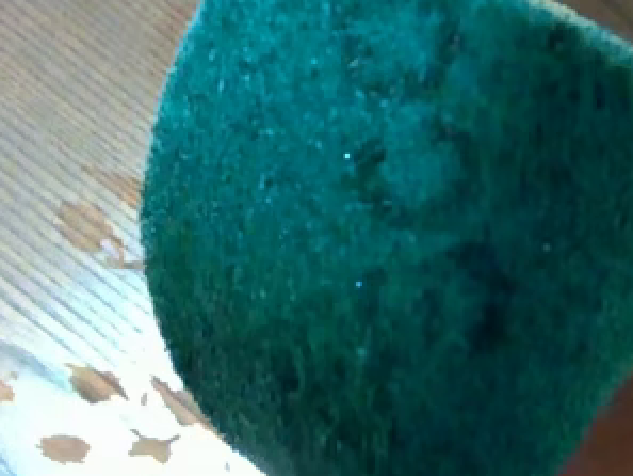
**Question:** Depth estimate for the spot at [457, 169], please.
**Answer:** about 6.3 centimetres

**Question:** I'd like the distance from the camera to the spot at [222, 48].
**Answer:** about 7.1 centimetres

**Question:** Which object has the greater depth, the spot at [295, 65] or the spot at [67, 150]?
**Answer:** the spot at [67, 150]

**Question:** Does the spot at [550, 120] lie beyond 9 centimetres of the camera? Yes or no?
**Answer:** no

**Question:** How far away from the viewer does the spot at [105, 220] sit?
**Answer:** about 28.9 centimetres

